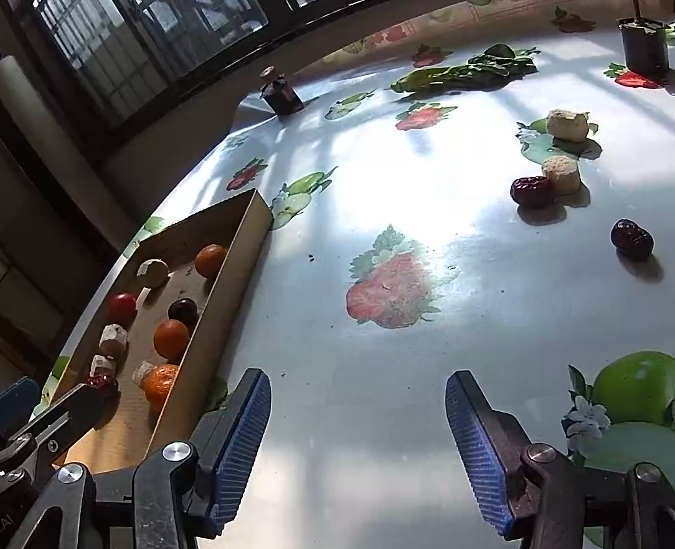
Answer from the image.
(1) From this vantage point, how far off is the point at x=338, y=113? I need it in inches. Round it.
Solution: 21 inches
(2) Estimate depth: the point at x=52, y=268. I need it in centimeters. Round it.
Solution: 160 centimeters
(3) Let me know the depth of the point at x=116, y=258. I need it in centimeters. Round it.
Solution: 178 centimeters
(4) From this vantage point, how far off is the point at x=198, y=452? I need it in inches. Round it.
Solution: 3 inches
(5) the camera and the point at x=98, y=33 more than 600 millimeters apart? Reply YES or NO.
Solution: YES
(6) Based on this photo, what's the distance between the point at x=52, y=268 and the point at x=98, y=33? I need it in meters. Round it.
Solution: 1.23 meters
